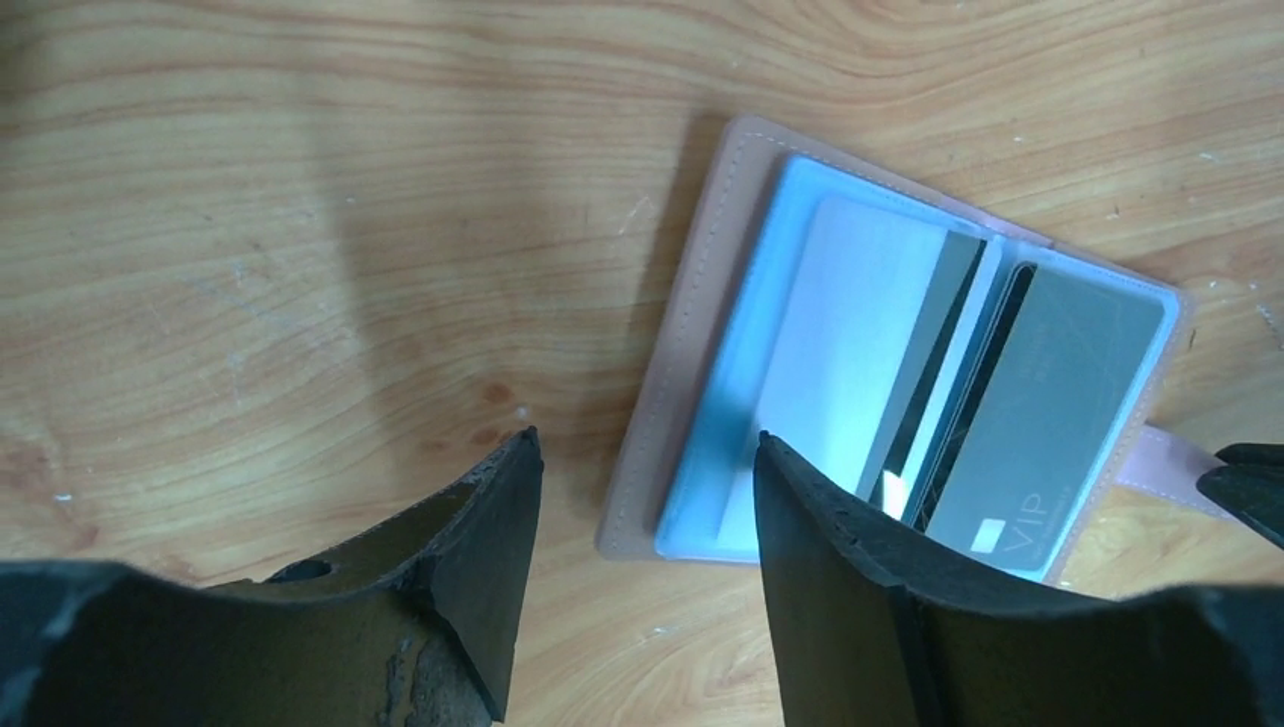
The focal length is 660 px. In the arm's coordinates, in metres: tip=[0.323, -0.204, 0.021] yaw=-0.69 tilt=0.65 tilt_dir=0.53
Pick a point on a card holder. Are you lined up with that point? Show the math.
Card holder: pixel (862, 394)
Where the gripper would land if lowered straight down: (636, 429)
Offset right in the image ≈ 0.055 m
Offset up in the image ≈ 0.008 m
Image right, in the arm's axes = (cos(yaw), sin(yaw)) = (cos(-0.69), sin(-0.69)) = (0.771, -0.637)
Image up, in the arm's axes = (-sin(yaw), cos(yaw)) = (0.637, 0.771)
Move = offset right × image right + offset up × image up = 0.055 × (0.771, -0.637) + 0.008 × (0.637, 0.771) = (0.048, -0.029) m
Goal = tip + move = (0.323, -0.204) + (0.048, -0.029) = (0.371, -0.233) m
Distance to move = √(0.048² + (-0.029)²) = 0.056 m
Lined up (within 0.02 m)? 0.056 ≥ 0.02, so no
